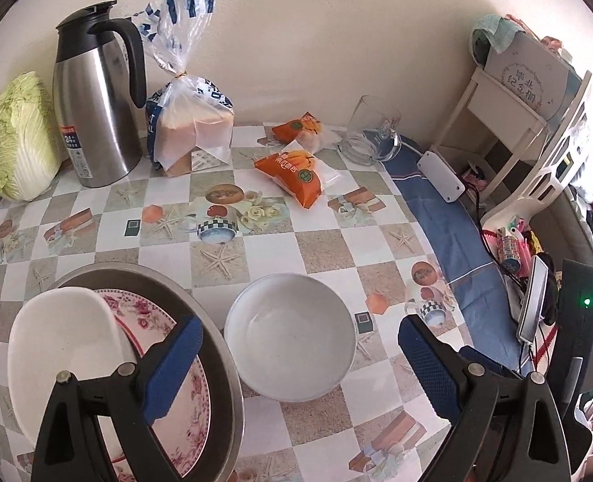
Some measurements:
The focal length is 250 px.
<question>The spot at <166, 185> closer than 410mm to the lens? Reply YES or NO.</question>
<answer>YES</answer>
<question>The spot at <150, 146> closer than 400mm to the lens? Reply YES or NO.</question>
<answer>YES</answer>
<question>The spot at <409, 339> closer than 67mm to the lens? Reply YES or NO.</question>
<answer>NO</answer>
